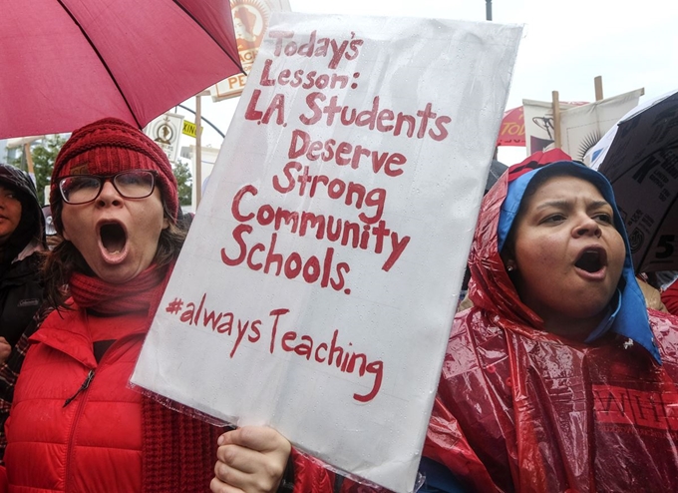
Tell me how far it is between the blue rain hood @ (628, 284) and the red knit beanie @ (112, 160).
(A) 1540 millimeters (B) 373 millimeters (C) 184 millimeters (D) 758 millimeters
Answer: D
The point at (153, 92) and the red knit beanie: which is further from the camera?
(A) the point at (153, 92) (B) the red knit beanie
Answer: A
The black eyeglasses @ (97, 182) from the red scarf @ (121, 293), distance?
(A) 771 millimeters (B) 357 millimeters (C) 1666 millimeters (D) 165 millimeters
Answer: D
